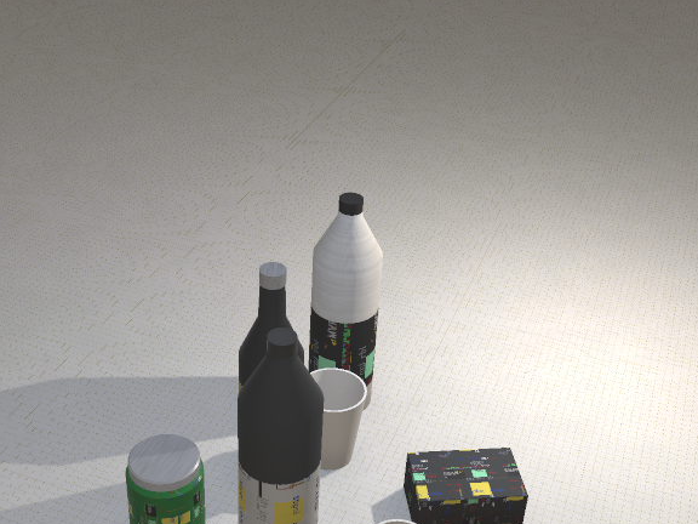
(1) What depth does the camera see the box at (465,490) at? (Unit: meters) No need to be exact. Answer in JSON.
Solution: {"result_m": 1.18}
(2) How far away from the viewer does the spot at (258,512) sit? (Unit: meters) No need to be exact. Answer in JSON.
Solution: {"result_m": 1.07}
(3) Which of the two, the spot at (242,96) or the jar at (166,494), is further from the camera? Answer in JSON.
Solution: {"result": "spot at (242,96)"}
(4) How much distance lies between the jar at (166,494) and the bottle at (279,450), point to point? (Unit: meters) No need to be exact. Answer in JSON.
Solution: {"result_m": 0.16}
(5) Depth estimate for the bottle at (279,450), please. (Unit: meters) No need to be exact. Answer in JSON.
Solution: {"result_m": 1.01}
